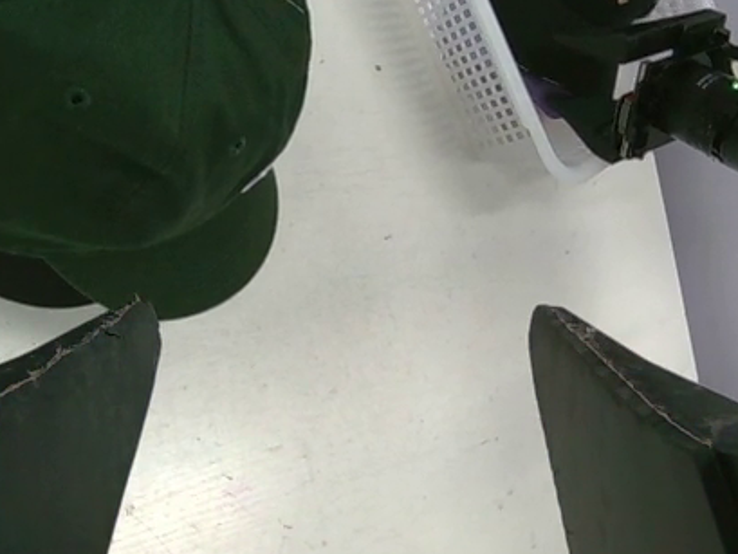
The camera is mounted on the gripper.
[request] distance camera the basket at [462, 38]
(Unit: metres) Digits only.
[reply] 0.551
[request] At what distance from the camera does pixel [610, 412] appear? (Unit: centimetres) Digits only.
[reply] 10.3
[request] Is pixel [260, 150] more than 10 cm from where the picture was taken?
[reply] yes
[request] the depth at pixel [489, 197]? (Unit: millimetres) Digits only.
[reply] 644
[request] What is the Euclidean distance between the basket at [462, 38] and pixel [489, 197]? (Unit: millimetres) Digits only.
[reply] 153
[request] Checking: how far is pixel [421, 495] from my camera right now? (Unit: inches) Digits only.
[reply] 22.2
